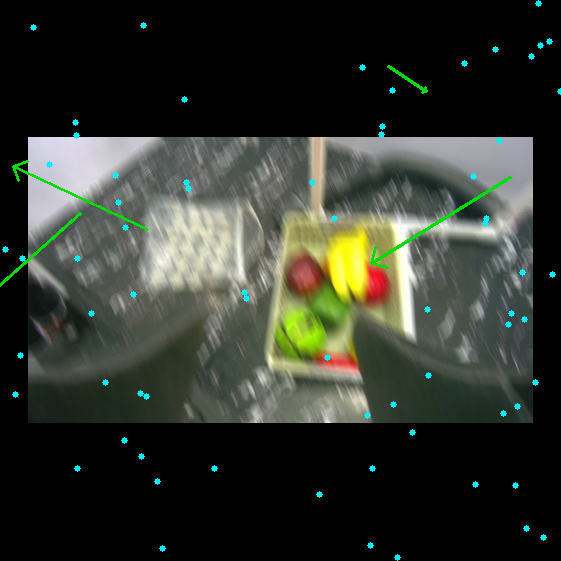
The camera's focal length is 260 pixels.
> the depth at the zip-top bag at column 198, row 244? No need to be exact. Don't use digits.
Sixty-one centimetres
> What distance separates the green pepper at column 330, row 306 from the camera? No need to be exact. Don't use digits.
Forty-three centimetres
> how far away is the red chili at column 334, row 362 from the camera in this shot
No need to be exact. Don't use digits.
Forty-three centimetres
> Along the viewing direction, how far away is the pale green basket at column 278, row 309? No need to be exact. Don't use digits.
Forty-five centimetres
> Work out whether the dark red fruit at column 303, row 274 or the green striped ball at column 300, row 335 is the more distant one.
The dark red fruit
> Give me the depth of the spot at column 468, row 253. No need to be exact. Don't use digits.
Fifty-four centimetres
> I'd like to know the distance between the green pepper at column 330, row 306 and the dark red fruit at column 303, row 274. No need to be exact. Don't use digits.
Eight centimetres
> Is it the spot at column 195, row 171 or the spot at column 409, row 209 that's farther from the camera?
The spot at column 195, row 171
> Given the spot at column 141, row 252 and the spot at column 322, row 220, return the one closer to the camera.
The spot at column 322, row 220
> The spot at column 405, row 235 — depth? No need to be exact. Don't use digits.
Fifty-four centimetres
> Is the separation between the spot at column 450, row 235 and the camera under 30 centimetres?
No
